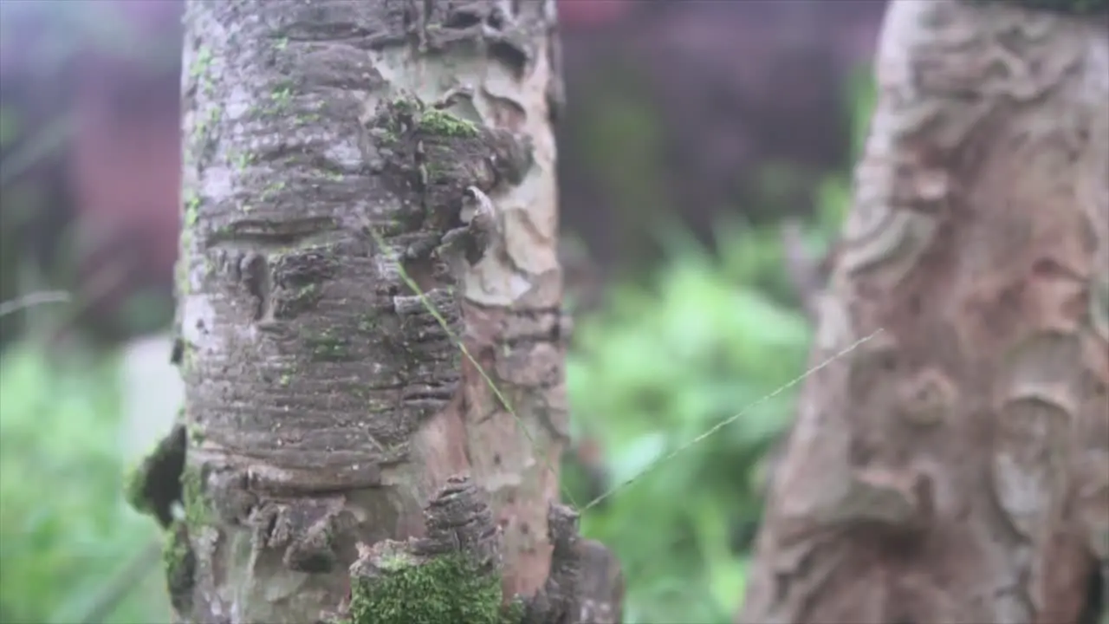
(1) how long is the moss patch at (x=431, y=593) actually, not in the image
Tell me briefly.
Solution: Roughly 5.5 cm.
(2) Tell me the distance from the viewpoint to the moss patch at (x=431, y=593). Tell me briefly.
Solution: Depth: 51.8 cm.
